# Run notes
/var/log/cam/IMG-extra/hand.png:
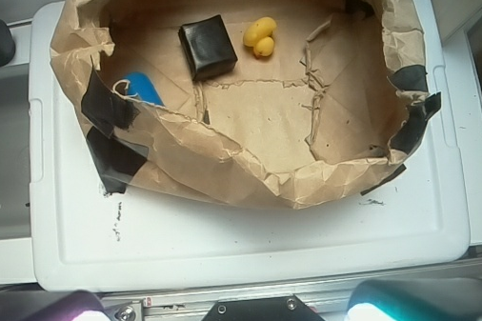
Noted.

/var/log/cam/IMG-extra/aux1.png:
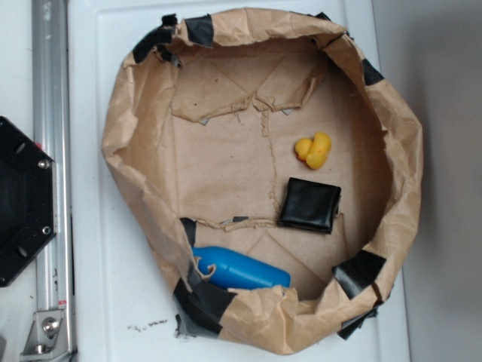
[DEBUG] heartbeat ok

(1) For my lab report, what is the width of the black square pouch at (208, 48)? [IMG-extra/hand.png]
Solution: approx. 4.3 cm
